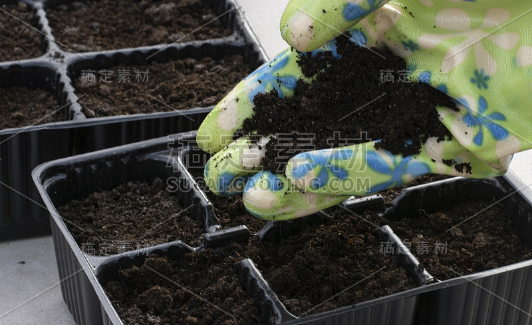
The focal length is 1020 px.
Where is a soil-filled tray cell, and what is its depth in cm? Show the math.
Pixel: (157, 85)
Edge pixels: (78, 94), (251, 70)
Apparent size = √((251 − 78)² + (94 − 70)²) = 175 px
Real size ≈ 7.0 cm
Distance from the camera = focal length × real size / apparent size = 1020 × 7.0 / 175 = 40.8 cm
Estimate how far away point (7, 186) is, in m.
0.362
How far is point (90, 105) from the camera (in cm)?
39.2
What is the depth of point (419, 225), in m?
0.344
